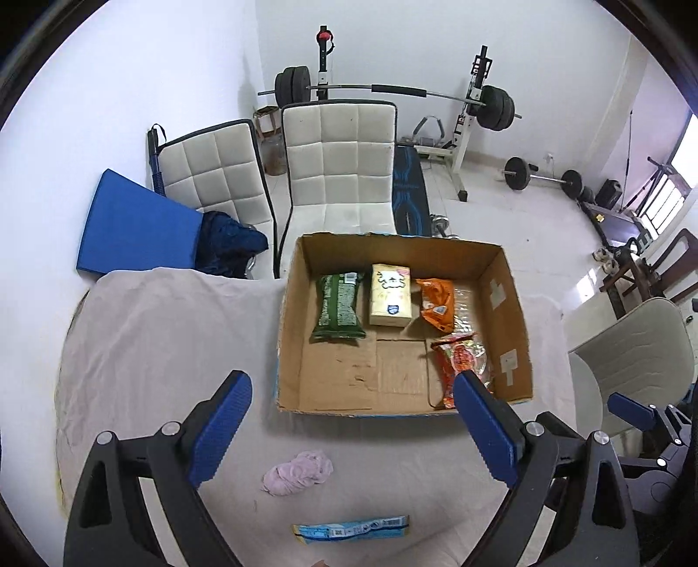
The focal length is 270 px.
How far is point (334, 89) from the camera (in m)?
1.462
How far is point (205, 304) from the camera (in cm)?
46.1
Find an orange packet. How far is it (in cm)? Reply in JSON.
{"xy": [437, 292], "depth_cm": 43.0}
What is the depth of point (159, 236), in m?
0.672
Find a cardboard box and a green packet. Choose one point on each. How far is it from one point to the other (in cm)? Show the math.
Cardboard box: at (386, 373), depth: about 40.8 cm
Green packet: at (338, 322), depth: about 40.8 cm
Gap across the image: about 11.1 cm
Depth gap = 40.8 - 40.8 = 0.0 cm
Total distance = sqrt(gap across the image^2 + depth gap^2) = sqrt(11.1^2 + 0.0^2) = 11.1 cm
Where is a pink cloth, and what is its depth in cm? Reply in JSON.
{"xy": [311, 467], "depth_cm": 32.2}
